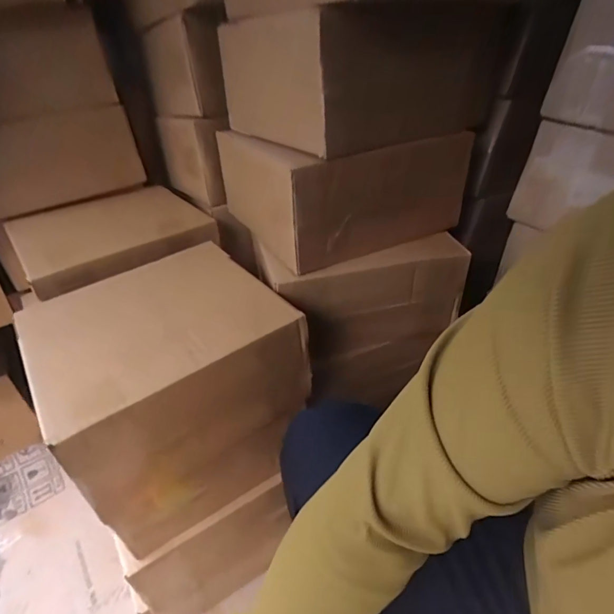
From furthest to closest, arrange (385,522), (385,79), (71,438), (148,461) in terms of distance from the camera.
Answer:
(385,79) → (148,461) → (71,438) → (385,522)

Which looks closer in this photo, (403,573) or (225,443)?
(403,573)

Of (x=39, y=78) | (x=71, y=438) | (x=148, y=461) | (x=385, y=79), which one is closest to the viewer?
(x=71, y=438)

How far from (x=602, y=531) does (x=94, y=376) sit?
15.50 inches

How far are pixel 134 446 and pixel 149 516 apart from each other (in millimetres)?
133

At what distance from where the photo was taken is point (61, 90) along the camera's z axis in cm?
68.7

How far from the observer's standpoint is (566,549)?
0.228 metres

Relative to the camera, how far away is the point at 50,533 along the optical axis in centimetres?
79.0

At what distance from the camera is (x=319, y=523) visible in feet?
1.060

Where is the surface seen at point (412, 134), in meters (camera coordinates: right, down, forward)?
(0.195, -0.317, 0.759)

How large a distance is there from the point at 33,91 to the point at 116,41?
191 mm

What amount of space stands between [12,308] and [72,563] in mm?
476

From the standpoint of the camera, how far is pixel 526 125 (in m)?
0.566

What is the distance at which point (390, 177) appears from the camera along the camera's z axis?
1.626 ft

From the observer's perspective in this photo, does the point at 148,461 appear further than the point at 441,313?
No

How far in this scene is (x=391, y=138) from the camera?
2.448ft

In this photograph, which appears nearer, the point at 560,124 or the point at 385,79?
the point at 560,124

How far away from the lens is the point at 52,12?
23.85 inches

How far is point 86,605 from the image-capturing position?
2.308ft

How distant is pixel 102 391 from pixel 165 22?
54.3 centimetres

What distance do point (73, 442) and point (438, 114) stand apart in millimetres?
712

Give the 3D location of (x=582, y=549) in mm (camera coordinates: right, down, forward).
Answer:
(145, 128, 217)

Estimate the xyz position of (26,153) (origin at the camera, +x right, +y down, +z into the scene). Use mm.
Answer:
(-517, -283, 759)
